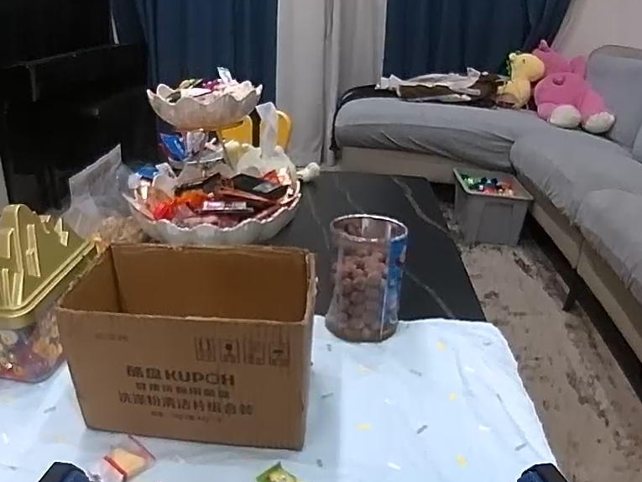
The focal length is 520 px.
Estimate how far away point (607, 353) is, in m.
1.301
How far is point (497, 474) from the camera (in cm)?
47.1
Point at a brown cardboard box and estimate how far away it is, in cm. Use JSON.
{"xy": [180, 343], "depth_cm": 43.8}
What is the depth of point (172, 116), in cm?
78.5
